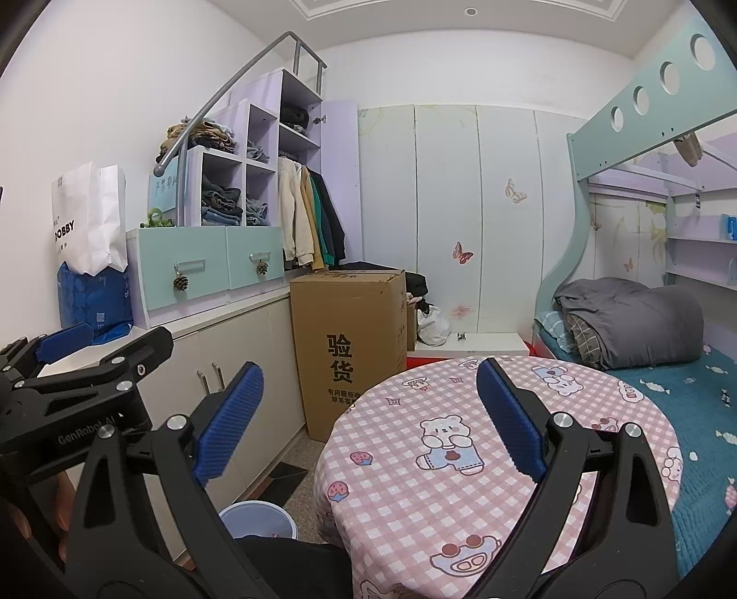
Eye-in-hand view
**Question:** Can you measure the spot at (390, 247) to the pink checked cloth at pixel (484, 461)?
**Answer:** 1.512 meters

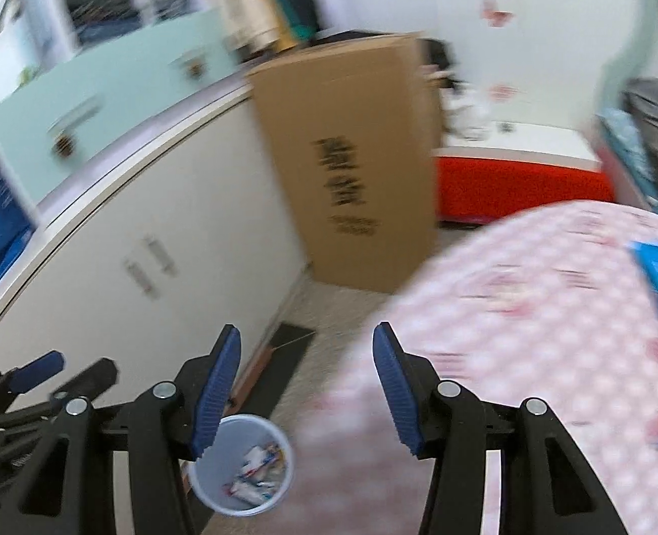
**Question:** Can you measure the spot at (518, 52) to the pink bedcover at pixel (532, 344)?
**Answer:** 1.294 meters

